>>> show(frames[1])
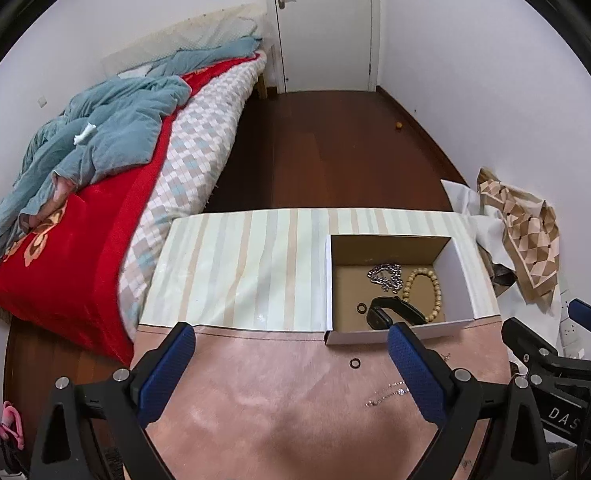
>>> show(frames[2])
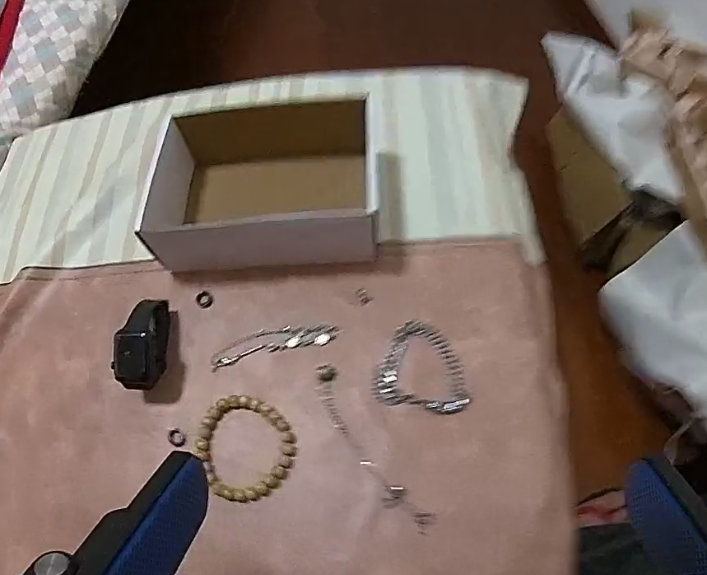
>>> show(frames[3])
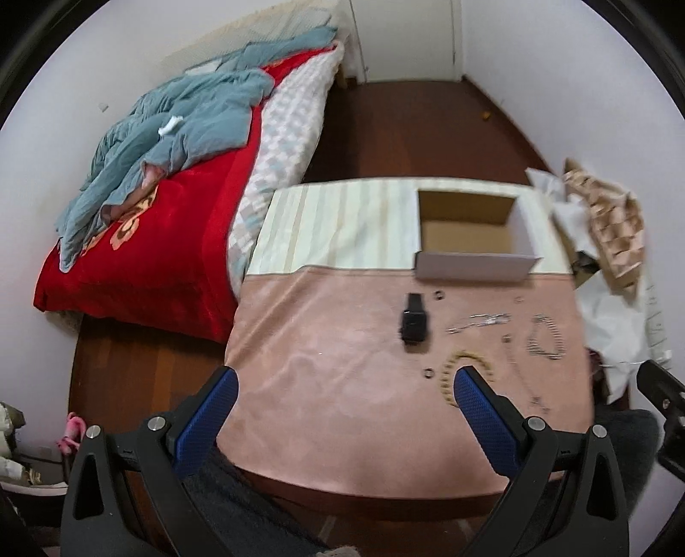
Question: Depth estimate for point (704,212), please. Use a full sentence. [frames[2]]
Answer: By my estimate, point (704,212) is 62.5cm from the camera.

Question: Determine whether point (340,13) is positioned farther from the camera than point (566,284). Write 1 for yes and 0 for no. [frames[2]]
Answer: 1

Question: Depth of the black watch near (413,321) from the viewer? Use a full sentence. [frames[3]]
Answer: Seen from the camera, the black watch near (413,321) lies at a depth of 30.5cm.

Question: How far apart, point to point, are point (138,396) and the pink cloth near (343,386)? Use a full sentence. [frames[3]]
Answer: The estimated distance from the pink cloth near (343,386) to point (138,396) is 108.4cm.

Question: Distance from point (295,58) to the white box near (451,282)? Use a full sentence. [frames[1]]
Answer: Taking depth into account, the white box near (451,282) and point (295,58) are 219.3cm apart.

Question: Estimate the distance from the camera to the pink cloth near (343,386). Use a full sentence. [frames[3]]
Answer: The distance from the camera to the pink cloth near (343,386) is 32.9cm.

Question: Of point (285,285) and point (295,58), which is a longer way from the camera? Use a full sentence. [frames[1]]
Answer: Of point (285,285) and point (295,58), the one with the larger depth is point (295,58).

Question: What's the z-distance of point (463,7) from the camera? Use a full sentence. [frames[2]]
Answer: The z-distance from the camera to point (463,7) is 127.6cm.

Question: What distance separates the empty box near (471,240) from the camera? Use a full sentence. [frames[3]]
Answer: In camera coordinates, the empty box near (471,240) has a depth of 39.0cm.

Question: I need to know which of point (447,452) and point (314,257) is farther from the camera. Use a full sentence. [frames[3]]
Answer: Between point (447,452) and point (314,257), the one lying at greater depth is point (314,257).

